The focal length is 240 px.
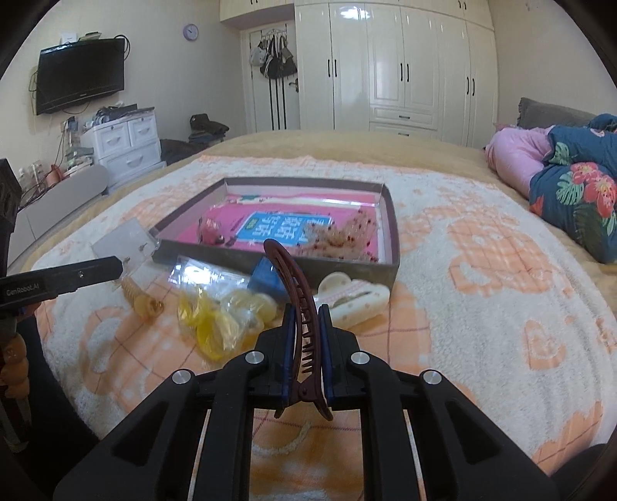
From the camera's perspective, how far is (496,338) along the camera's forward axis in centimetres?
14.7

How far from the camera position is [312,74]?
2097mm

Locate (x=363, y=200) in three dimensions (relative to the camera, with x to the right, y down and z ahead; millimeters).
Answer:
(95, -89, 383)

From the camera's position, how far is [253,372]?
0.230ft

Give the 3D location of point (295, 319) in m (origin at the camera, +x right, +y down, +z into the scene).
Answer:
(-0.005, 0.029, 0.102)

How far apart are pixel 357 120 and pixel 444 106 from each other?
3.420ft

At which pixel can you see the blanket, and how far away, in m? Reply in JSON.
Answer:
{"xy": [482, 270], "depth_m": 0.227}

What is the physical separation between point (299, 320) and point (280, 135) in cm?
144.4

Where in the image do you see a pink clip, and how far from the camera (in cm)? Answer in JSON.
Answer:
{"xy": [209, 231], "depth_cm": 28.1}

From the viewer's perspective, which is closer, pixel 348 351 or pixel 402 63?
pixel 348 351

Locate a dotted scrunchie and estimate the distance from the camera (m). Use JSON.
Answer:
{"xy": [341, 235], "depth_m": 0.249}

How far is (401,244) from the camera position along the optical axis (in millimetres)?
282

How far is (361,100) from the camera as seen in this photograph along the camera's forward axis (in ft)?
7.063

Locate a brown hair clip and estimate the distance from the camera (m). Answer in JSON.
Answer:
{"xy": [296, 305], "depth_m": 0.111}

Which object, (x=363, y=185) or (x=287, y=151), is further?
(x=287, y=151)

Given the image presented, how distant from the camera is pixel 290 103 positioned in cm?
274.5

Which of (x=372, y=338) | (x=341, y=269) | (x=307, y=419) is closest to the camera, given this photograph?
(x=307, y=419)

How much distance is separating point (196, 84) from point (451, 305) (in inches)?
114.20

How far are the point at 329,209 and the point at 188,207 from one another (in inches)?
8.87

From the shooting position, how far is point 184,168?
0.677 metres

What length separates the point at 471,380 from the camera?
0.404 ft

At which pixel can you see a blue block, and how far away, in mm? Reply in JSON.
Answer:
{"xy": [265, 279], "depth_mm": 196}
